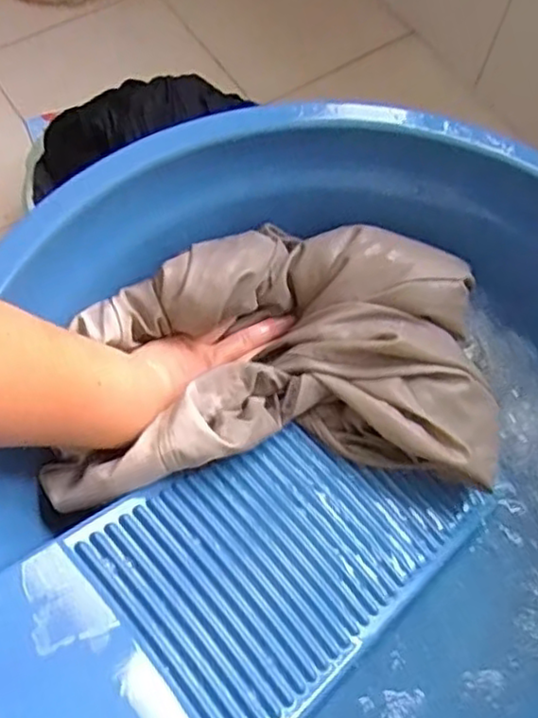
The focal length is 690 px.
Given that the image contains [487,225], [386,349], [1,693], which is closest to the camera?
[1,693]

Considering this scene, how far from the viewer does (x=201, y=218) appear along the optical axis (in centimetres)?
49.2

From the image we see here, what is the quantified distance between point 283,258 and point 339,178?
71 millimetres

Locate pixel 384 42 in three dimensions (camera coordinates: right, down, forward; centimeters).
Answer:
(18.5, -50.7, 111.9)

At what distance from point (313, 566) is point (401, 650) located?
89mm

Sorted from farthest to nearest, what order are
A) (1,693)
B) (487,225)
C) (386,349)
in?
1. (487,225)
2. (386,349)
3. (1,693)

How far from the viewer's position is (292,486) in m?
0.448

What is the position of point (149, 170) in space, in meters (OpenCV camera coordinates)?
(-0.078, -0.123, 0.455)

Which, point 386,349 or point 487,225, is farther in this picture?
point 487,225

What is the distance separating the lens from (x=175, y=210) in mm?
479

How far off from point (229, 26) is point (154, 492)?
1.004 meters

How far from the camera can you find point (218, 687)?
1.161 feet

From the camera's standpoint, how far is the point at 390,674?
439 millimetres

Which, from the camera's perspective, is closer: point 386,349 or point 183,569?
point 183,569

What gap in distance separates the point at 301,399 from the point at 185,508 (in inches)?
4.13

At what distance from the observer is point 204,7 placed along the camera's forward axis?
46.92 inches

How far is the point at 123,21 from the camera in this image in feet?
3.575

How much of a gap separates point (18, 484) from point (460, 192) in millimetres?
358

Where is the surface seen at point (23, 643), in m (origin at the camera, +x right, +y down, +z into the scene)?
(-0.118, 0.137, 0.329)

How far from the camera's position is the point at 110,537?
0.383 metres

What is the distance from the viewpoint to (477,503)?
1.623 feet

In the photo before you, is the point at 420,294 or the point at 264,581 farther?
the point at 420,294

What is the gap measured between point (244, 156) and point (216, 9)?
33.44 inches
